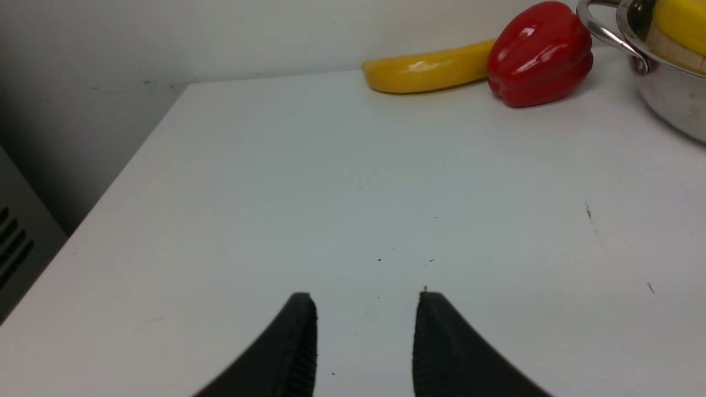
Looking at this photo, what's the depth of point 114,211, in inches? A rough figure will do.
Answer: ~16 in
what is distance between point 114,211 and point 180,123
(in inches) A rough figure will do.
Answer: ~6 in
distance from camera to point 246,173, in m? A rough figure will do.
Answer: ~0.43 m
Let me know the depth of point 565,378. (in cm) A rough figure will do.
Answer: ~25 cm
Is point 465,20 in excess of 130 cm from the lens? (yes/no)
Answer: no
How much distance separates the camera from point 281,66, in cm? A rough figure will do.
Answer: ~57 cm
